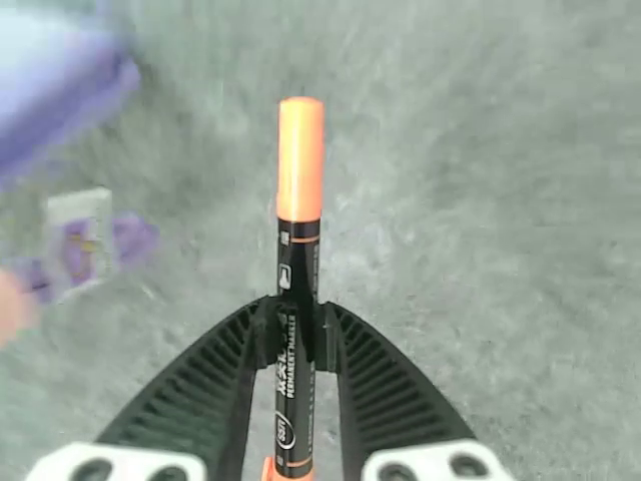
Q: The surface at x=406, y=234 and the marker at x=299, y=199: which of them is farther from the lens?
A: The surface at x=406, y=234 is further away.
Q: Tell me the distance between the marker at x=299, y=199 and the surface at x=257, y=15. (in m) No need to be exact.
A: 0.12 m or so.
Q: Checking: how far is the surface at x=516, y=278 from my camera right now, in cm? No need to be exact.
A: 24 cm or so.
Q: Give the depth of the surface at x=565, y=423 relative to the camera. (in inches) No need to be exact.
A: It's roughly 10 in from the lens.
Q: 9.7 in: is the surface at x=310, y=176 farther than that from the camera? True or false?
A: False
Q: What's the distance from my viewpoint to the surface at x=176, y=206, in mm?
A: Around 217 mm.
